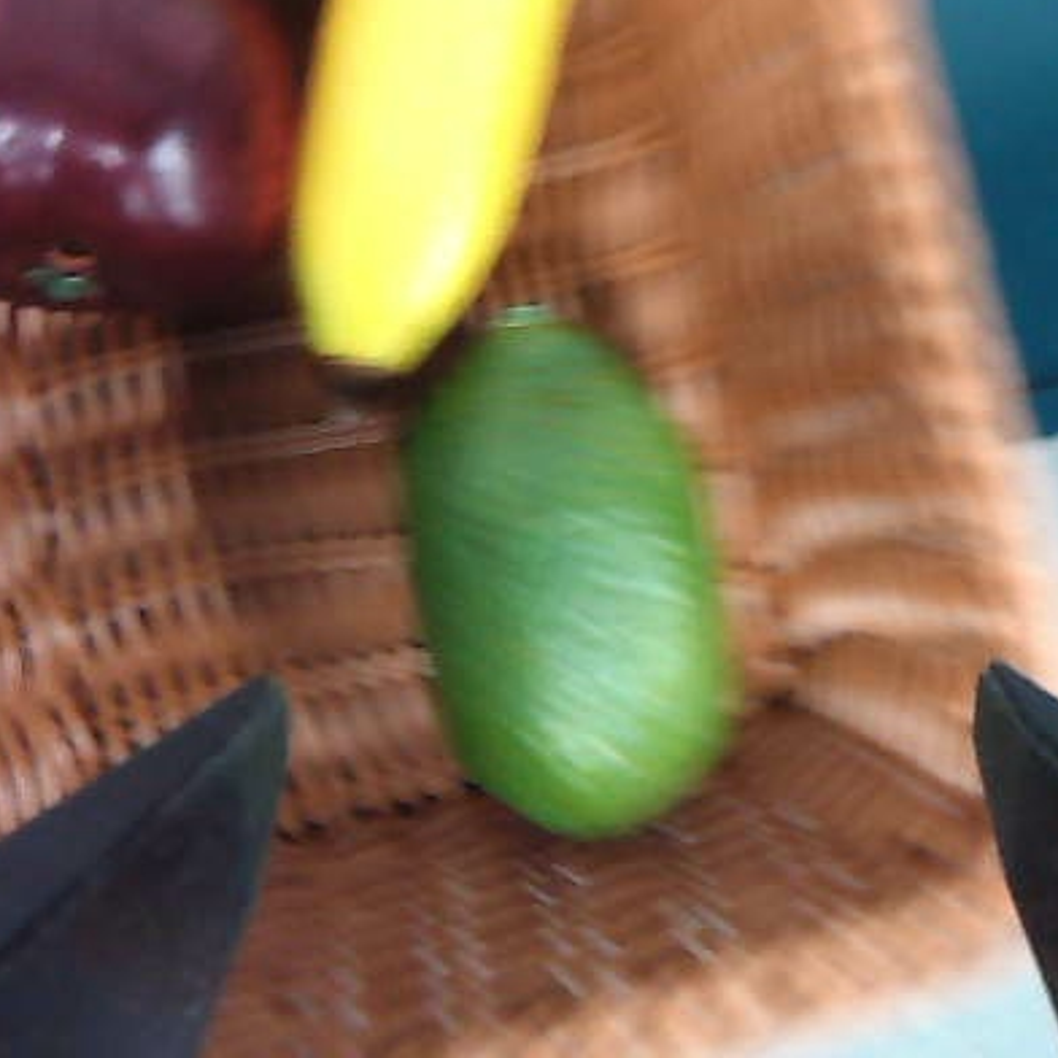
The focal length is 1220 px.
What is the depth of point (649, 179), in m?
0.243
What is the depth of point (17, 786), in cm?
20.1
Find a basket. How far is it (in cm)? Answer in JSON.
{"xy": [41, 530], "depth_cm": 21.7}
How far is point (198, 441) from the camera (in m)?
0.226
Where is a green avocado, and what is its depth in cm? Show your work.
Position in the image: (565, 557)
Opposite edges: (512, 315), (621, 832)
Size in the image = √((621 − 512)² + (832 − 315)²) = 528 px
Physical size ≈ 8.3 cm
Depth = focal length × physical size ÷ size in the image = 1220 × 8.3 ÷ 528 = 19.2 cm
